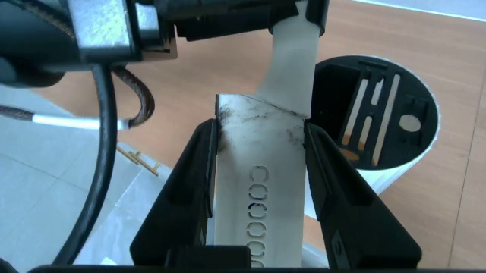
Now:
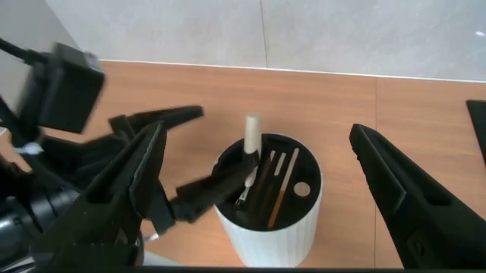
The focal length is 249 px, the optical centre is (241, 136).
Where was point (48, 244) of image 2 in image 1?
on the gripper
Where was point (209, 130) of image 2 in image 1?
[263, 62]
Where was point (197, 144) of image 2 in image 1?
[249, 76]
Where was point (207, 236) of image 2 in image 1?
hidden
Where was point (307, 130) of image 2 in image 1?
hidden
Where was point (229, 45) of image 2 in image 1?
out of view
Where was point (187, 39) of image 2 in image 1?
out of view
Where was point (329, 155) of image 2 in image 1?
hidden
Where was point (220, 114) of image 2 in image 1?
hidden
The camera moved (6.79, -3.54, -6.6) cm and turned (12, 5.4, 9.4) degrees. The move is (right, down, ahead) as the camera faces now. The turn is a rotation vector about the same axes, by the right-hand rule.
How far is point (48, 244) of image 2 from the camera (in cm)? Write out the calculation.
Match in image 1: it moves with the camera, so can't triangulate
Estimated depth ~ 6.2 cm
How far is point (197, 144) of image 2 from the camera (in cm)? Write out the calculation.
Match in image 1: (249, 76)
Lens distortion: small
Corrected for the turn = (249, 76) rotated by (-12, -5.4, -9.4) degrees = (220, 130)
Disparity in x = 220 - 197 = 23 px
Pixels from centre = 220 - 241 = -21 px
Depth = (focal length * move right - pixels from centre * move ahead) / disparity = (249 * 6.79 - (-21) * (-6.6)) / 23 = (1690.71 - 138.6) / 23 = 1552.11 / 23 = 67.5 cm
